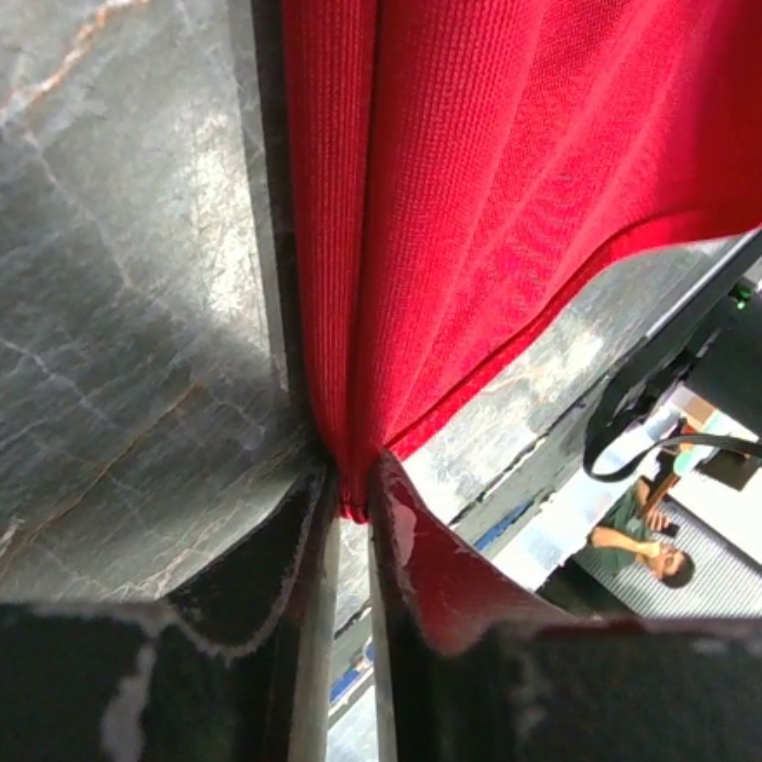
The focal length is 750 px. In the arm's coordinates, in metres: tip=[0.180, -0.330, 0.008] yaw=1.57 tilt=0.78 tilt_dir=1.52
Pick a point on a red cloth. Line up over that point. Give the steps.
Red cloth: at (568, 106)
Going straight down, the gripper lands at: (333, 451)
Gap right in the picture ≈ 0.051 m
Gap up in the picture ≈ 0.058 m
Picture right, in the arm's axes = (cos(yaw), sin(yaw)) = (cos(1.57), sin(1.57)) = (0.001, 1.000)
Picture up, in the arm's axes = (-sin(yaw), cos(yaw)) = (-1.000, 0.001)
Move = gap right × picture right + gap up × picture up = 0.051 × (0.001, 1.000) + 0.058 × (-1.000, 0.001) = (-0.058, 0.051) m
Target = tip + move = (0.180, -0.330) + (-0.058, 0.051) = (0.122, -0.279) m
Length of the move = √((-0.058)² + 0.051²) = 0.077 m
Lined up before the move (within 0.02 m)? 0.077 ≥ 0.02, so no
